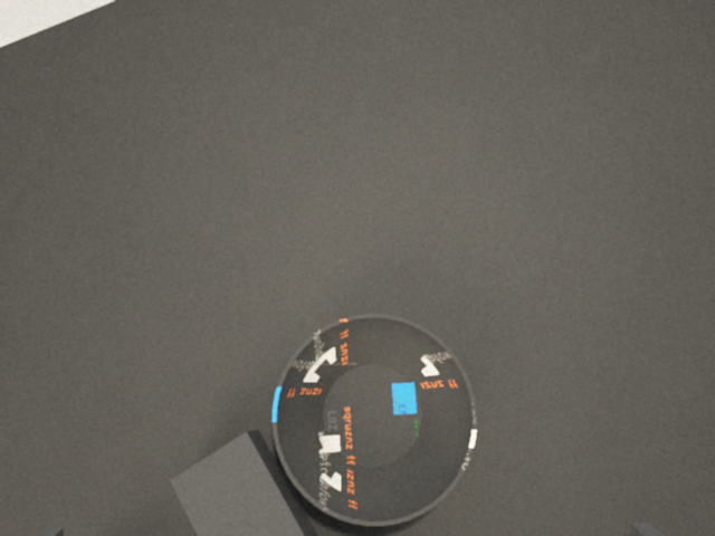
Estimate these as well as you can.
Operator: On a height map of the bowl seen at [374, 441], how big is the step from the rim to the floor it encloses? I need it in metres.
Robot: About 0.036 metres.
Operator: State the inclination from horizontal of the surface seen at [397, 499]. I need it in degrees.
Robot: About 56°.
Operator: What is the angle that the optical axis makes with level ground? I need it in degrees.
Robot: About 75°.
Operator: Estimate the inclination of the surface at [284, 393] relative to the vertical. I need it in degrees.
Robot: About 26°.
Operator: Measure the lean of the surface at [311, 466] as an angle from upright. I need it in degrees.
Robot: About 36°.
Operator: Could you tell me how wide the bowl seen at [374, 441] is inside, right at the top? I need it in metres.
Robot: About 0.112 metres.
